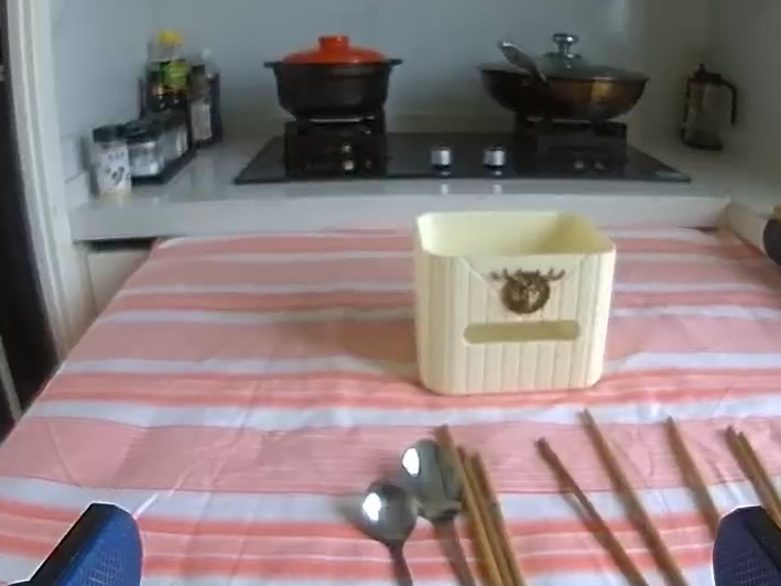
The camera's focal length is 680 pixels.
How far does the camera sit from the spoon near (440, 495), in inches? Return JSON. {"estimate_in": 17}
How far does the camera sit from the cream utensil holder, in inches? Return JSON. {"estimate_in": 21}
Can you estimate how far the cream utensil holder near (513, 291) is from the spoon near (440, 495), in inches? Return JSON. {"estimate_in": 7}
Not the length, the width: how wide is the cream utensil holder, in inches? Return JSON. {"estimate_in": 6}
